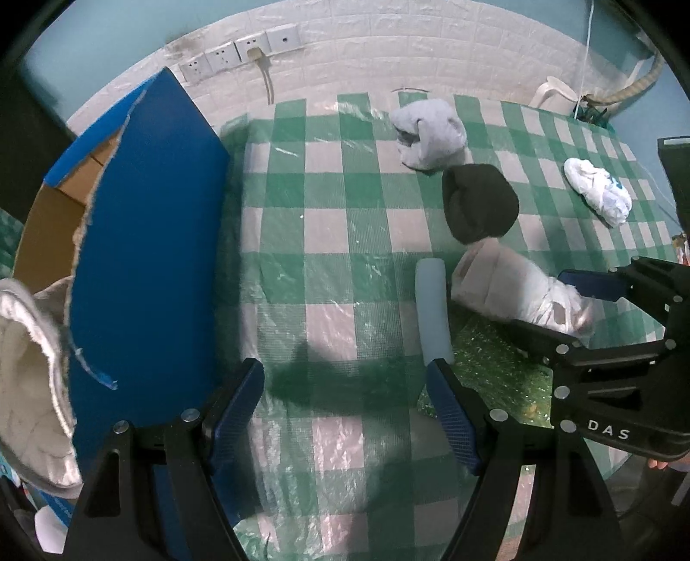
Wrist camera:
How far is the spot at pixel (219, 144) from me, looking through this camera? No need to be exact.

Estimated at 18 centimetres.

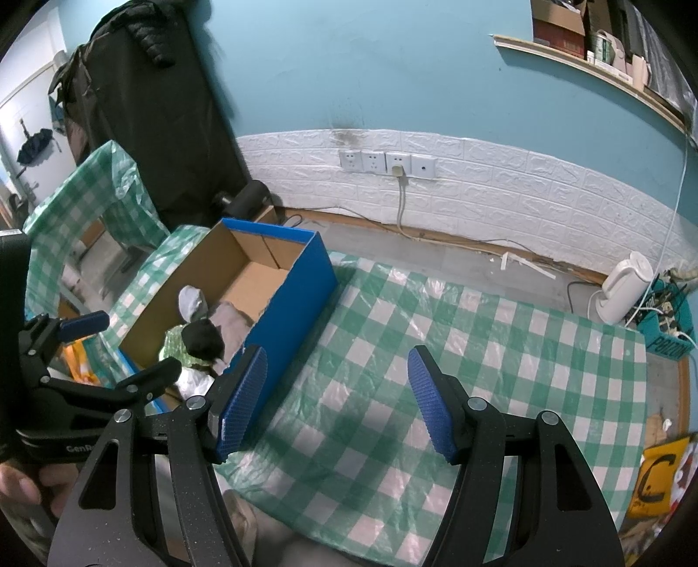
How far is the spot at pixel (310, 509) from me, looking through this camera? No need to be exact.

Estimated at 23 centimetres.

